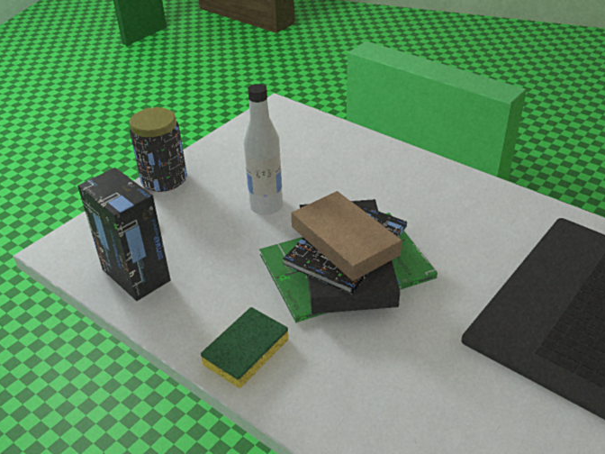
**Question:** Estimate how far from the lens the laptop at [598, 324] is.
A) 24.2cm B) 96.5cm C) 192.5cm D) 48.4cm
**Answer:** B) 96.5cm

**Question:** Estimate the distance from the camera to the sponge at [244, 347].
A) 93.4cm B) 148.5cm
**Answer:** A) 93.4cm

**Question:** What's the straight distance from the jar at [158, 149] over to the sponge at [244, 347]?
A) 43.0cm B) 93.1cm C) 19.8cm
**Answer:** A) 43.0cm

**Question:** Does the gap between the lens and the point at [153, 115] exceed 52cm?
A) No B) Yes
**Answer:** B) Yes

